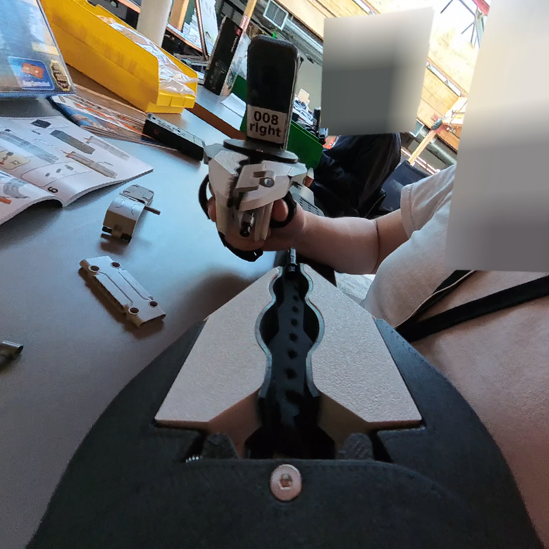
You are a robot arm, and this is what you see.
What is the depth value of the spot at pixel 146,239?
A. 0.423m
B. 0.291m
B.

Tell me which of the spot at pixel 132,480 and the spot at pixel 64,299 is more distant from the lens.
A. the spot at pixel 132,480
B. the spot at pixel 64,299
B.

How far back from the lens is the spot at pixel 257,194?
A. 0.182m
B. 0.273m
A.

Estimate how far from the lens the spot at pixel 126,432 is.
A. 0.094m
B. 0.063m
B.

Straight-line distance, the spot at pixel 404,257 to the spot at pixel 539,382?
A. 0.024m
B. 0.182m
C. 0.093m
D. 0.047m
B.

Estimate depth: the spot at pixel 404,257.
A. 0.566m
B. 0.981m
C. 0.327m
C.

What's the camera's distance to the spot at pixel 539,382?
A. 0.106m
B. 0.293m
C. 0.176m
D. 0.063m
C.

